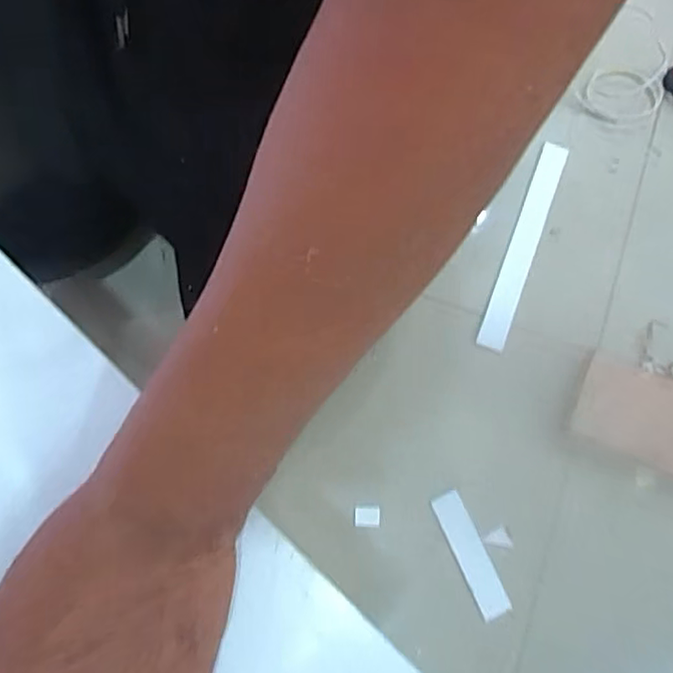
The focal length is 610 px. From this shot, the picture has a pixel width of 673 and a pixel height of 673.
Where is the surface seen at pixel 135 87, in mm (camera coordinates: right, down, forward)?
(-138, -171, 416)

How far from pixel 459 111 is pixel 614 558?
50.6 centimetres

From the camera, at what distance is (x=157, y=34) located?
0.40m

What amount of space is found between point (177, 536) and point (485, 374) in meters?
0.41

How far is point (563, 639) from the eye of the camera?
517mm

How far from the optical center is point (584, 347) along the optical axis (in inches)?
23.07

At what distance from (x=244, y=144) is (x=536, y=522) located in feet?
1.33

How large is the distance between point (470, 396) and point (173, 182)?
1.064 feet

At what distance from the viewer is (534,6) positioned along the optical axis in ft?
0.45

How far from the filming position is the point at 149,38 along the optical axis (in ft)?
1.32

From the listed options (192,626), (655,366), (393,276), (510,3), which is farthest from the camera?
(655,366)

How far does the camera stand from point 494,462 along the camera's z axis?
0.56 m

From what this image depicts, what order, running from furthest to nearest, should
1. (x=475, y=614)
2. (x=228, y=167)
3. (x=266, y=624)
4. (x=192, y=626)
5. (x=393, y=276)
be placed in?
1. (x=475, y=614)
2. (x=228, y=167)
3. (x=266, y=624)
4. (x=192, y=626)
5. (x=393, y=276)

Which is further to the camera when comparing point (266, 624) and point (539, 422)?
point (539, 422)

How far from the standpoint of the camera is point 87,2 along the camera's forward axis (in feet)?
1.31

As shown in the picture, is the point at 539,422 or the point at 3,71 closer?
the point at 3,71

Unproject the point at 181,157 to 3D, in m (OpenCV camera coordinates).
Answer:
(-0.111, -0.128, 0.432)

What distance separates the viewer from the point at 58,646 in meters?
0.21

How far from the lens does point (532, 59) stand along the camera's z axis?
146 millimetres

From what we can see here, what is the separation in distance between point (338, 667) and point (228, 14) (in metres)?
0.38

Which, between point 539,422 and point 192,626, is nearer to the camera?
point 192,626

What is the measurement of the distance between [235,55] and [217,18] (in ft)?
0.08

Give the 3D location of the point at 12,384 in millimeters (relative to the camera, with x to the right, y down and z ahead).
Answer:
(-157, 23, 296)
